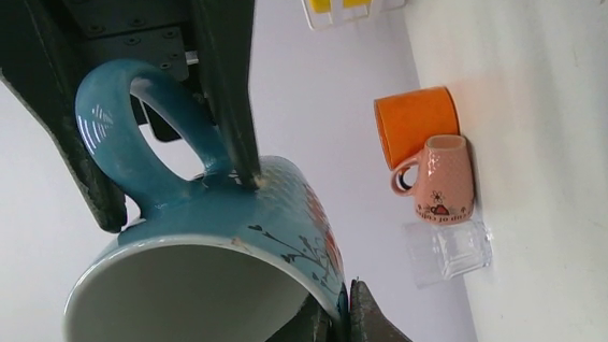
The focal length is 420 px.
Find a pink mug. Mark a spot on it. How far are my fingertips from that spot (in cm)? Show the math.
Where the fingertips would meet: at (344, 286), depth ≈ 14.9 cm
Pink mug: at (443, 190), depth ≈ 46.3 cm
Forward = object depth - fingertip depth = 46.3 - 14.9 = 31.4 cm
Right of the fingertips ≈ 10.8 cm
Down from the fingertips ≈ -6.7 cm
Total distance = √(forward² + right² + down²) = √(31.4² + 10.8² + (-6.7)²) = 33.9 cm
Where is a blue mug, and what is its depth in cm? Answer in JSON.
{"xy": [220, 260], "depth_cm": 16.4}
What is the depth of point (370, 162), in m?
0.69
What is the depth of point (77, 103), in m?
0.11
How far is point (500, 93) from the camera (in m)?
0.34
